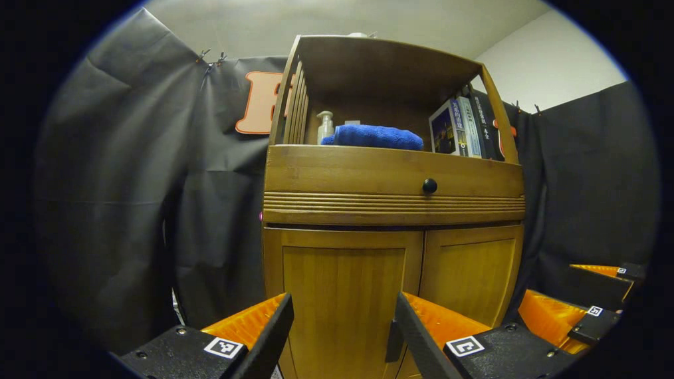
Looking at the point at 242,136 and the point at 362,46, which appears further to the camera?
the point at 242,136

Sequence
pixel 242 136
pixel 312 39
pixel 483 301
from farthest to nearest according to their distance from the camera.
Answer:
1. pixel 242 136
2. pixel 312 39
3. pixel 483 301

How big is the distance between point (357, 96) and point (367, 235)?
2.109ft

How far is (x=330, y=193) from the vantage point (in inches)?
12.96

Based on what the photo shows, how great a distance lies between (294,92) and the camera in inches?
20.20

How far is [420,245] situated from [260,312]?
28.8 cm

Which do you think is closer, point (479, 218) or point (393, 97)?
point (479, 218)

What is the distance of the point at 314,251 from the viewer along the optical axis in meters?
0.317

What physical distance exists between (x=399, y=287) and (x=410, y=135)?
0.322 meters

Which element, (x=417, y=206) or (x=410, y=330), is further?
(x=417, y=206)

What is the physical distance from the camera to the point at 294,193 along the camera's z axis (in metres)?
0.327

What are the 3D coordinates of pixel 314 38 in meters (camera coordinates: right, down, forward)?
(-0.066, -0.473, 0.442)

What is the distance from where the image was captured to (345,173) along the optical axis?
0.336 meters

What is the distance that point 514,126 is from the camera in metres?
0.779

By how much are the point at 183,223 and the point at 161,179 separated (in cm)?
16.9

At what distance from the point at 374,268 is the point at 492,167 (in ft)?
1.059

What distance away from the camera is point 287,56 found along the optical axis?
0.794 m

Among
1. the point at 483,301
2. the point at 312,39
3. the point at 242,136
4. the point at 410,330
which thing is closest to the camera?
the point at 410,330

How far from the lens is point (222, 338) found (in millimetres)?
64

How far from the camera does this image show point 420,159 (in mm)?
345

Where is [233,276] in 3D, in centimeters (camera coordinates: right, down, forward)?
(-35.1, 32.5, 59.9)

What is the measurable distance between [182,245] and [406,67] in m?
0.932

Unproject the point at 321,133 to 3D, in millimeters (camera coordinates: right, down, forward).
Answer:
(-46, -184, 594)
